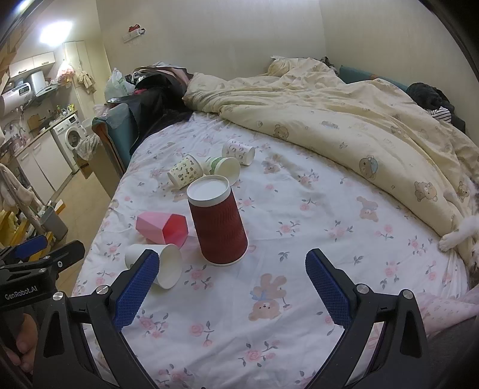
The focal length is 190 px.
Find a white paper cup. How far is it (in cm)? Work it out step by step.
Position in the image: (235, 149)
Edge pixels: (223, 145), (253, 158)
Size in pixels = sqrt((253 - 223)^2 + (158 - 145)^2) = 33 px
Real size ≈ 8.8 cm
Distance = focal length * real size / size in pixels = 190 * 8.8 / 33 = 50.7 cm
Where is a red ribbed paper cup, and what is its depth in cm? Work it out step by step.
Position in the image: (218, 224)
Edge pixels: (194, 226), (239, 214)
Size in pixels = sqrt((239 - 194)^2 + (226 - 214)^2) = 47 px
Real size ≈ 6.6 cm
Distance = focal length * real size / size in pixels = 190 * 6.6 / 47 = 26.7 cm
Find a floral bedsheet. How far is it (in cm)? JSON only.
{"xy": [205, 331], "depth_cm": 20.9}
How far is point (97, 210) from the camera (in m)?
1.265
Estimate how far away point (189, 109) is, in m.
1.032
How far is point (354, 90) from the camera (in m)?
0.622
